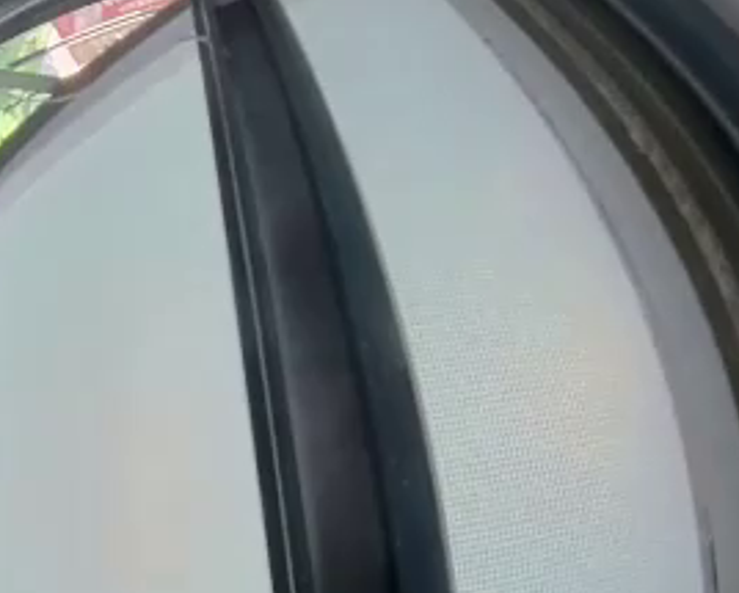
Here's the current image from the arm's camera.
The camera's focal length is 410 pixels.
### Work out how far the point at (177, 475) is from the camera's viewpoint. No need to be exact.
27 centimetres

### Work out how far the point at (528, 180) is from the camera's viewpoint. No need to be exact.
31 centimetres

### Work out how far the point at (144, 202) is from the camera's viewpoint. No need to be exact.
40 centimetres

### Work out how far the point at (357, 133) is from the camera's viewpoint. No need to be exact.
36 centimetres

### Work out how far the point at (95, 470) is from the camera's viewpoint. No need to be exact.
28 centimetres

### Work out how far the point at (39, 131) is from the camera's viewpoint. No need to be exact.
51 centimetres

